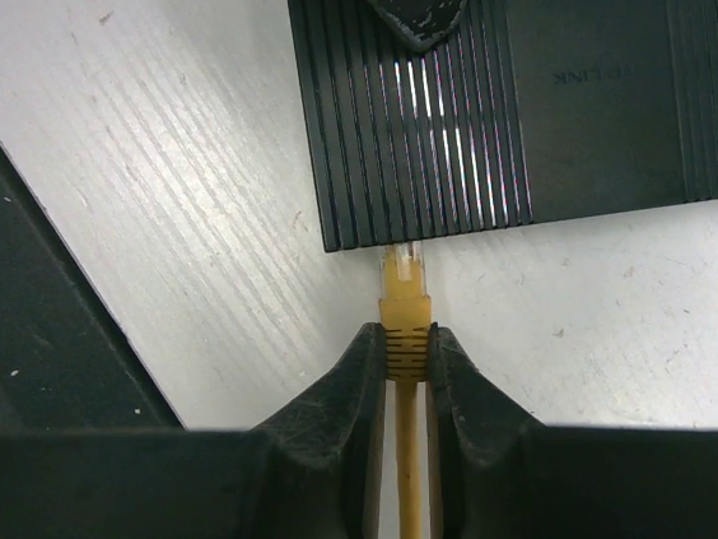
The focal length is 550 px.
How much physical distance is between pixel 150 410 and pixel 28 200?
0.067 metres

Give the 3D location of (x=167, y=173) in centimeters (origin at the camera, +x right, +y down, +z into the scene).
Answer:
(-5.2, -2.6, 15.8)

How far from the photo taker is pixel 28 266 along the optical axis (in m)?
0.161

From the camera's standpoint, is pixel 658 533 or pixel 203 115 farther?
pixel 203 115

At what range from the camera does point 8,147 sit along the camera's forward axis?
0.159m

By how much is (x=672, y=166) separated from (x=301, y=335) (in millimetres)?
108

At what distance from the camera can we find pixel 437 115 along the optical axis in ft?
0.420

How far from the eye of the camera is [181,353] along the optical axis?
16.1cm

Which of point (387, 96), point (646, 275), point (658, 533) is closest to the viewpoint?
point (658, 533)

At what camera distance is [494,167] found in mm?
128

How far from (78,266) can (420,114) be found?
0.103 m

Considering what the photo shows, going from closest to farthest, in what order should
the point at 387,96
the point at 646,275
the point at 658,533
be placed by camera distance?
the point at 658,533 < the point at 387,96 < the point at 646,275

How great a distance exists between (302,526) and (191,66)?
13.7 centimetres

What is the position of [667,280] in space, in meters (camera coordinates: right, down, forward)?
(0.092, 0.003, 0.155)

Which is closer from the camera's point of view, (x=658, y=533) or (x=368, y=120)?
(x=658, y=533)

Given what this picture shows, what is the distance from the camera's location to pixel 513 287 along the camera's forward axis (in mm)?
157

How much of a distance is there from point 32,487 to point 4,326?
0.151m

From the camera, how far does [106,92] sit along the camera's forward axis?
0.514 ft

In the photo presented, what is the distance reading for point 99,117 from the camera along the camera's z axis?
6.19 inches

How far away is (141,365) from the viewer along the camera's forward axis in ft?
0.532

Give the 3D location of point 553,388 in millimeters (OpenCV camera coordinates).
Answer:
(58, 35, 159)

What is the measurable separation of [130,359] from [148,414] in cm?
1.6

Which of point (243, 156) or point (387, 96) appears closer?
point (387, 96)
